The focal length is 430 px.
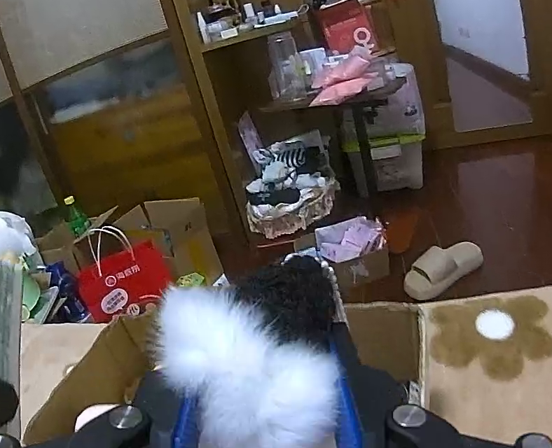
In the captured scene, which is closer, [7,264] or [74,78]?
[7,264]

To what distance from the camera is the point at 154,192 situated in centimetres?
152.9

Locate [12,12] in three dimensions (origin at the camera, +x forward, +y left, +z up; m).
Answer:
(1.182, 0.925, 0.750)

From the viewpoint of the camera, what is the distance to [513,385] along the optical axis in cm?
28.7

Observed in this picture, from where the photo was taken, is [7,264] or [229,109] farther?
[229,109]

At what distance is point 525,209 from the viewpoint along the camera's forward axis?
1.309 m

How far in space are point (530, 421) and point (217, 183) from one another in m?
1.270

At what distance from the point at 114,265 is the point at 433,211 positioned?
104.7cm

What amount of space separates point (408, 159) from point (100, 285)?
110.1cm

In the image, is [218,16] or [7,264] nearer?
[7,264]

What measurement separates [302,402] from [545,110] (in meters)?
2.079

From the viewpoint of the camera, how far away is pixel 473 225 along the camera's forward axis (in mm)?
1305

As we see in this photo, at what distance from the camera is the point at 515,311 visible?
13.72 inches

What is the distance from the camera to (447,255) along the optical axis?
105.7 centimetres

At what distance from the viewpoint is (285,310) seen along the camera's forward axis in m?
0.103

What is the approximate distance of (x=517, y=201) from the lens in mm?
1363

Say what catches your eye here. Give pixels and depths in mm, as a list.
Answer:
- red paper bag (121, 285): 1011 mm
- box (394, 327): 267 mm
- slipper (443, 268): 1032 mm

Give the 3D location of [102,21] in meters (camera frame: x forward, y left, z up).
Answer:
(1.180, 0.544, 0.642)
